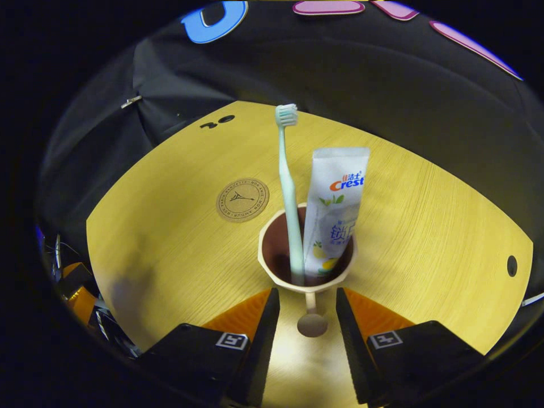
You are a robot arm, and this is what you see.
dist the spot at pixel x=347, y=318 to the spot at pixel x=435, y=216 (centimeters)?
It's about 24.2 cm.
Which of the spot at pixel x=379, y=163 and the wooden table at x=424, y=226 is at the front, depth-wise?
That's the wooden table at x=424, y=226.
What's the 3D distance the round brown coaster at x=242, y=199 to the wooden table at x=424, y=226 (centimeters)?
My estimate is 28.6 cm.
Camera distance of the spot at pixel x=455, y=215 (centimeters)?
18.4 cm from the camera.
